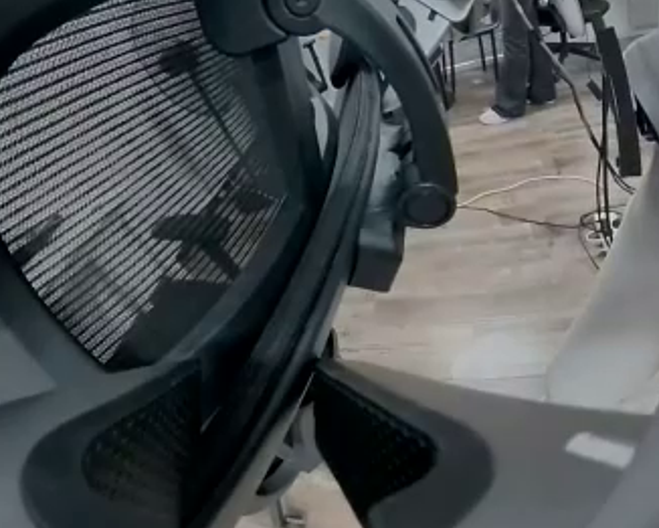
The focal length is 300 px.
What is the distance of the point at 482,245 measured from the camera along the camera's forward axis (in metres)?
1.186

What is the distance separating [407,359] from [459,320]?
21.6 centimetres

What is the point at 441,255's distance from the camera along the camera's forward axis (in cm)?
123.3

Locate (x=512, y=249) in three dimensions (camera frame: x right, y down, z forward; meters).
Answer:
(0.695, -0.036, 1.119)

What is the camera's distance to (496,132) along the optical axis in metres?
1.586

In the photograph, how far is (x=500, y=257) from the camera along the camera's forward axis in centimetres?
112.2

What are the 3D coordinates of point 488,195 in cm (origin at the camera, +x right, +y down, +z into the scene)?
(73.0, -29.0, 133.4)

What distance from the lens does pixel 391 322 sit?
113.6 centimetres

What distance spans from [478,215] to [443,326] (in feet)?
1.775

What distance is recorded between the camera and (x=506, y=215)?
122.9 cm

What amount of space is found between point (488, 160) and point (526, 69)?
0.714 meters

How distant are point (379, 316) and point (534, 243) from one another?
0.649 metres

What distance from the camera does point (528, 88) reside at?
163.8 cm

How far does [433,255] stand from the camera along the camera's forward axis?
4.103 ft

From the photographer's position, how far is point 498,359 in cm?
91.1

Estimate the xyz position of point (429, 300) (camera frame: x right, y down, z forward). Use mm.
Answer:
(365, 136, 1130)
